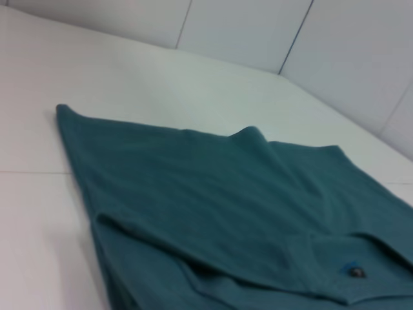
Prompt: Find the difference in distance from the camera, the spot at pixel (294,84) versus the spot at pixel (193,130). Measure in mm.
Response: 631 mm

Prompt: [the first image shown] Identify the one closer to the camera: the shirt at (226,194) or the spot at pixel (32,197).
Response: the spot at pixel (32,197)

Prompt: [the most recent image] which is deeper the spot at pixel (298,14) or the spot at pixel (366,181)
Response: the spot at pixel (298,14)

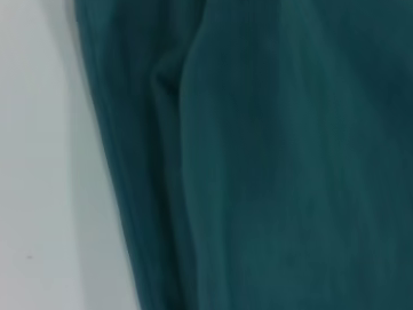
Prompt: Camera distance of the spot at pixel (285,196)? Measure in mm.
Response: 200 mm

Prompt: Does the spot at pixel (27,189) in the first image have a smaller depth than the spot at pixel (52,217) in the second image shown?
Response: no

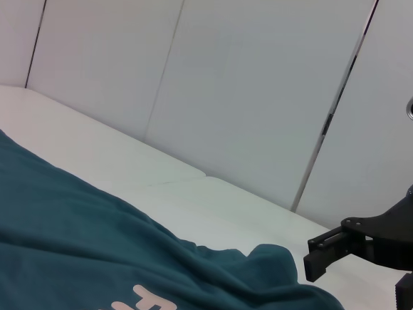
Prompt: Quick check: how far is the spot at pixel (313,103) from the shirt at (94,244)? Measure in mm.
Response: 552 mm

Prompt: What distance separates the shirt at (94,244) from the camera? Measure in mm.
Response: 439 mm

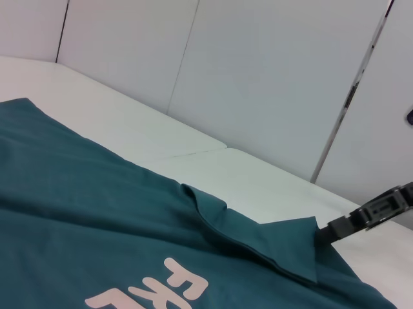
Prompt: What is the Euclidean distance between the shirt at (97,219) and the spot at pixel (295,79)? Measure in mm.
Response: 566 mm

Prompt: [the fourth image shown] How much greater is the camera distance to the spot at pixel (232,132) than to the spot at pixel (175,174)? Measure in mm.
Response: 291 mm

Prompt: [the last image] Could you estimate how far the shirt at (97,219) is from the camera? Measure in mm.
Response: 374 mm

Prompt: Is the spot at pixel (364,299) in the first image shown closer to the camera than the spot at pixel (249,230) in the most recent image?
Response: yes

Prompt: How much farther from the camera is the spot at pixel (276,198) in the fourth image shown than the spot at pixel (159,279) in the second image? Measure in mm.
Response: 445 mm

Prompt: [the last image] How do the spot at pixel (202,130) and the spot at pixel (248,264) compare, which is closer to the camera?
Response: the spot at pixel (248,264)

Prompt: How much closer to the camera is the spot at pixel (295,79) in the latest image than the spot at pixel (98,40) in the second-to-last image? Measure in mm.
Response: 266 mm

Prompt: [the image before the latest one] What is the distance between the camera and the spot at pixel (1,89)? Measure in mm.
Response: 1052 mm

